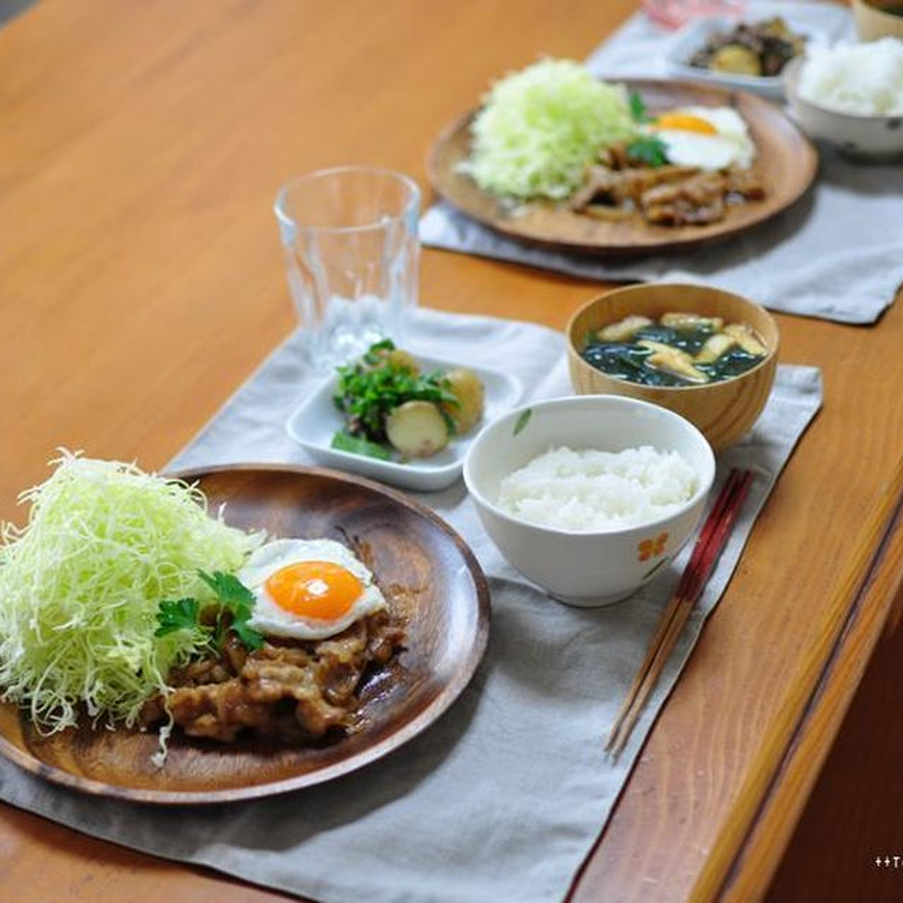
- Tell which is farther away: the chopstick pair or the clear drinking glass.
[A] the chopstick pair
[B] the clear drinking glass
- B
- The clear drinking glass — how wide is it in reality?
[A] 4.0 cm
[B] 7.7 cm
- B
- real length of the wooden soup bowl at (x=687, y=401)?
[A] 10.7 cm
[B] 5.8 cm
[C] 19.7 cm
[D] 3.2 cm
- A
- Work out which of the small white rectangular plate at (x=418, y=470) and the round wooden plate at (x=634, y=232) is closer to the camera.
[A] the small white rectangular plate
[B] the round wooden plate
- A
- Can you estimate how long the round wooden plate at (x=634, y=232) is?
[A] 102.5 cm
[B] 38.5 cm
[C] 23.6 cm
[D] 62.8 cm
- C
